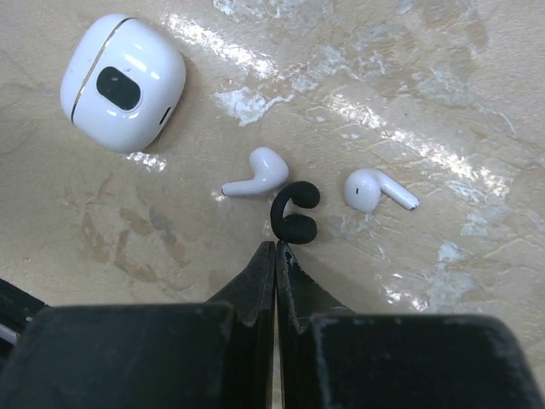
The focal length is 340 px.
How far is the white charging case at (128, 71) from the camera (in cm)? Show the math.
Real size ≈ 5.1 cm
Edge pixels: (89, 135), (154, 31)
Apparent size = √((154 − 89)² + (135 − 31)²) = 123 px
Depth = focal length × real size ÷ apparent size = 340 × 5.1 ÷ 123 = 14.1 cm
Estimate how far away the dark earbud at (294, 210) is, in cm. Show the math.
Real size ≈ 2.7 cm
Edge pixels: (292, 242), (297, 181)
Apparent size = √((297 − 292)² + (242 − 181)²) = 61 px
Depth = focal length × real size ÷ apparent size = 340 × 2.7 ÷ 61 = 15.0 cm
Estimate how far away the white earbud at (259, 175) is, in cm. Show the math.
Real size ≈ 2.3 cm
Edge pixels: (244, 194), (278, 155)
Apparent size = √((278 − 244)² + (194 − 155)²) = 52 px
Depth = focal length × real size ÷ apparent size = 340 × 2.3 ÷ 52 = 15.0 cm
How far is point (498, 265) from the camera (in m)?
0.143
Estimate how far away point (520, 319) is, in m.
0.145
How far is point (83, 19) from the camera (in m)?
0.155
